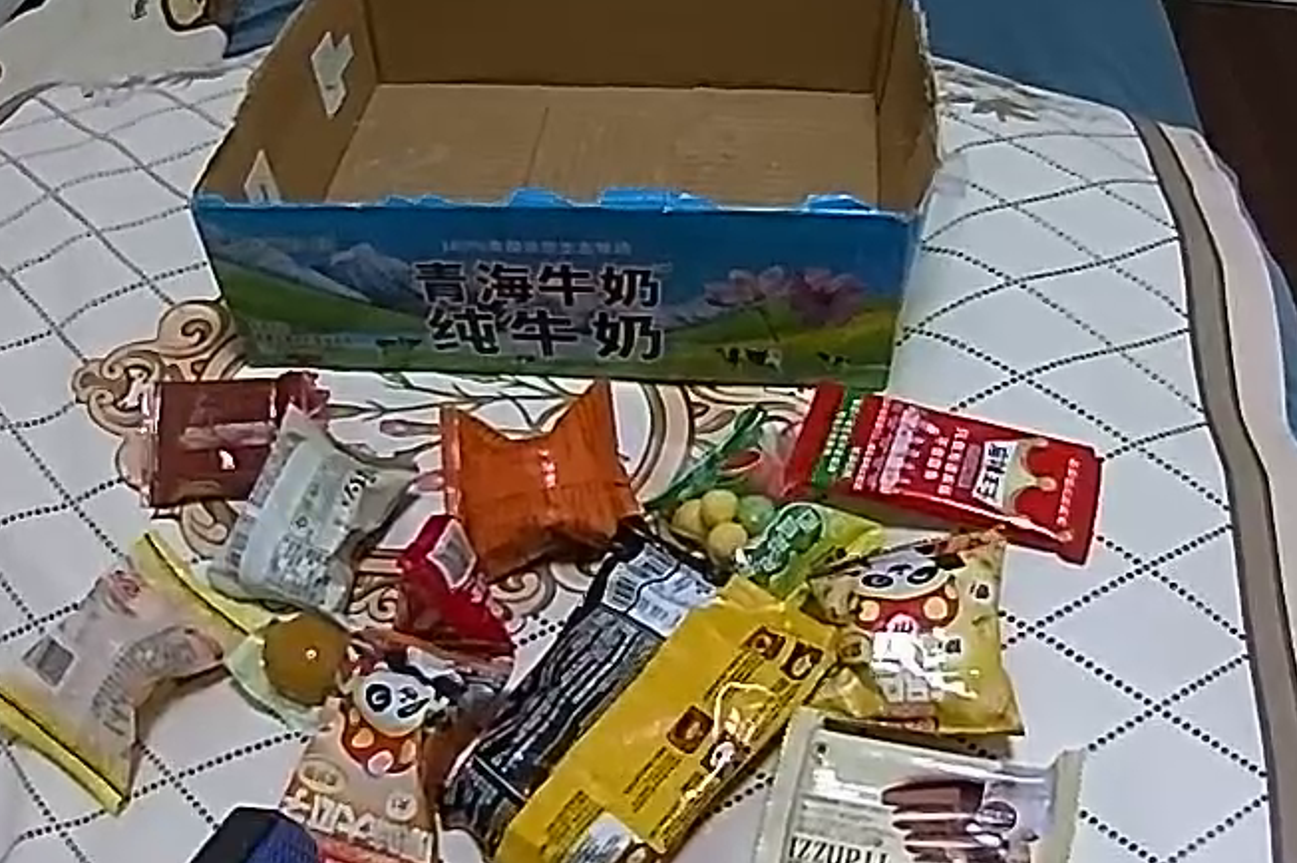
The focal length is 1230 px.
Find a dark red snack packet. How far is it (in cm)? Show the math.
Location: (910, 462)
Opposite edges: (795, 434), (1095, 508)
Size in the image = √((1095 - 795)² + (508 - 434)²) = 309 px
Actual size ≈ 13.8 cm
Distance = focal length × actual size / size in the image = 1230 × 13.8 / 309 = 54.9 cm
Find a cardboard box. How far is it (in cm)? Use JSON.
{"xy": [524, 148], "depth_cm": 68.0}
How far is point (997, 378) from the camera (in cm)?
57.1
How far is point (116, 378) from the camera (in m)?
0.555
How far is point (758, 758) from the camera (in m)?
0.470
